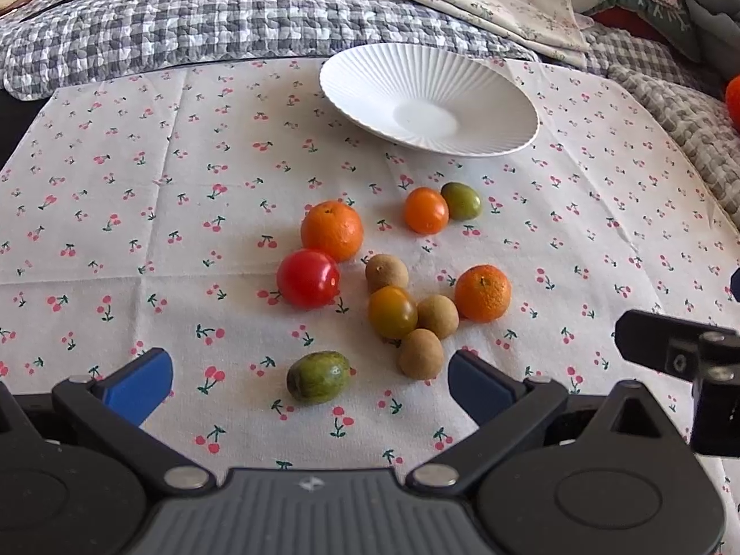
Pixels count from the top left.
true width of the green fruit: 4 centimeters.
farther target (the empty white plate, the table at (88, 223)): The empty white plate.
